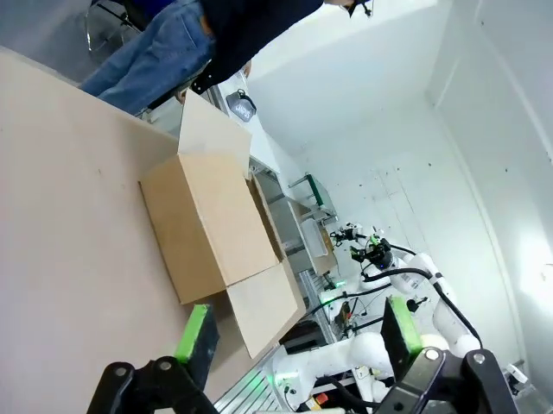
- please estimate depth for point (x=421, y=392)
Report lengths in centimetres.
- 7.4 centimetres
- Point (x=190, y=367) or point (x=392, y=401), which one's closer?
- point (x=392, y=401)
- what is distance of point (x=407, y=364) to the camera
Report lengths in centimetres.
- 9.6 centimetres
